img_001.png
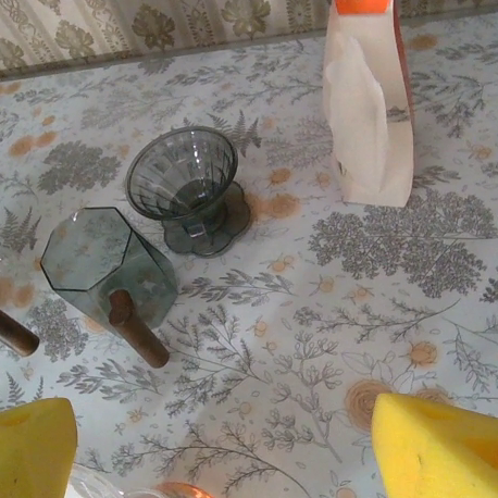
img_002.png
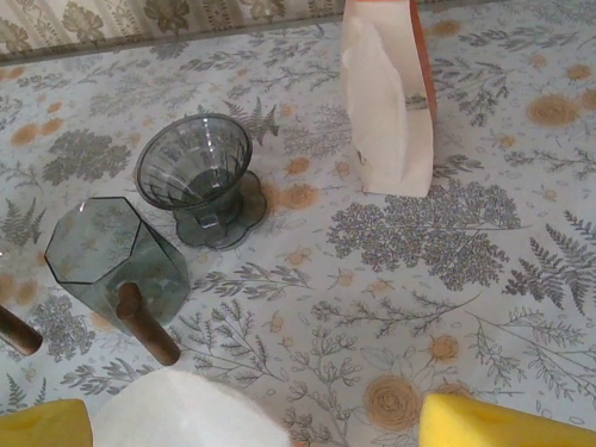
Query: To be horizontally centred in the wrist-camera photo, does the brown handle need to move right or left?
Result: right
